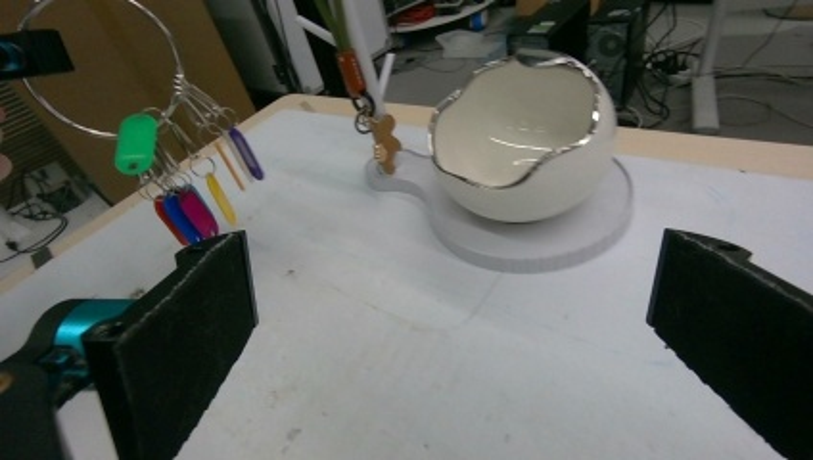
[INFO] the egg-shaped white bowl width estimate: 0.130 m
